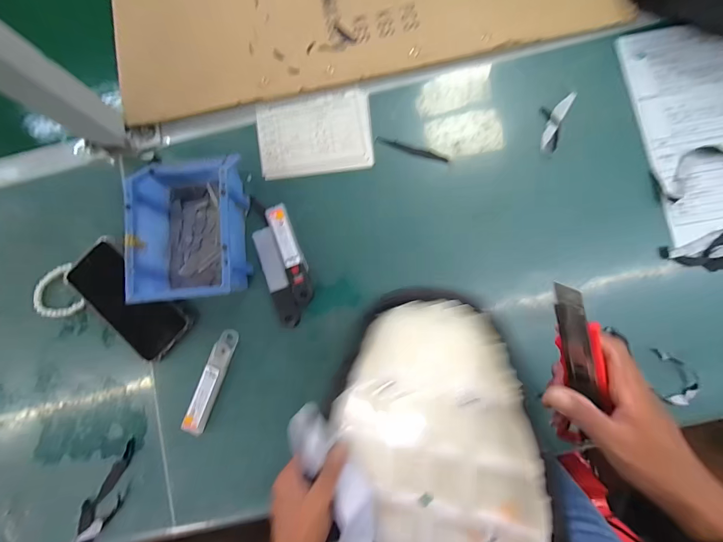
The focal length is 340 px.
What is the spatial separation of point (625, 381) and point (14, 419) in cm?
68.0

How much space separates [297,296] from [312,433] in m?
0.162

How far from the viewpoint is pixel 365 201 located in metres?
0.446

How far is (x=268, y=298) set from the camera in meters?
0.443

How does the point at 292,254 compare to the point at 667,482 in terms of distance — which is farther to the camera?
the point at 292,254

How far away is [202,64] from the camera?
1.549 feet

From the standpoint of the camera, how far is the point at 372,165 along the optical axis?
45.5 centimetres

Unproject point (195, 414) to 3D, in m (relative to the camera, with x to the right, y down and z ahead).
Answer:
(-0.202, 0.174, 0.418)

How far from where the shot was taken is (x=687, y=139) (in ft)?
1.426

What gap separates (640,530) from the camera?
0.907 ft

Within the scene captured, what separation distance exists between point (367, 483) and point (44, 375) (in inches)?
17.10

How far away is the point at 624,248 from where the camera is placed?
0.428 meters

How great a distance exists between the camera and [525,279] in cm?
43.6

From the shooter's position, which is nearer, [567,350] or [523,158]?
[567,350]

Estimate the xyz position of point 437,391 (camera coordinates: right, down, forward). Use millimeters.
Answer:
(69, 110, 312)

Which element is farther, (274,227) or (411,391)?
(274,227)

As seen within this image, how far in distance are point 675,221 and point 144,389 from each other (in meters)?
0.696

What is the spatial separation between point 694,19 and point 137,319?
79.7 cm

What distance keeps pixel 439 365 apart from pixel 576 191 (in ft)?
0.993

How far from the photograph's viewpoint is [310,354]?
439 mm

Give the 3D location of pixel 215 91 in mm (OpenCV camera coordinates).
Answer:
(-199, -245, 469)
